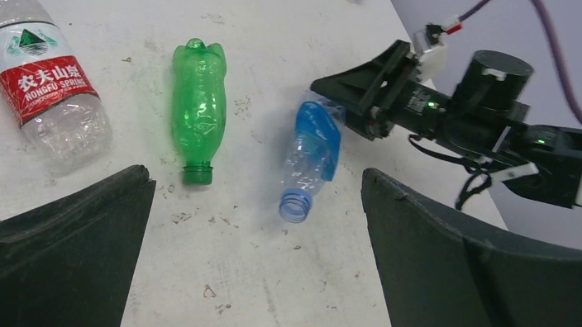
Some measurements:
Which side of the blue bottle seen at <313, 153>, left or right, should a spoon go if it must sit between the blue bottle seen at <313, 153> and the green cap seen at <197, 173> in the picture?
left
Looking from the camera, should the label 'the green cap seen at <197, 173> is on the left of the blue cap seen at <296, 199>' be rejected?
no
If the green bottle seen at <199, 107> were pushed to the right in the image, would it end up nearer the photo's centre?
yes
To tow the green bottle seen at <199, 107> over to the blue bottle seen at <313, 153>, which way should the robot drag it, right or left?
right
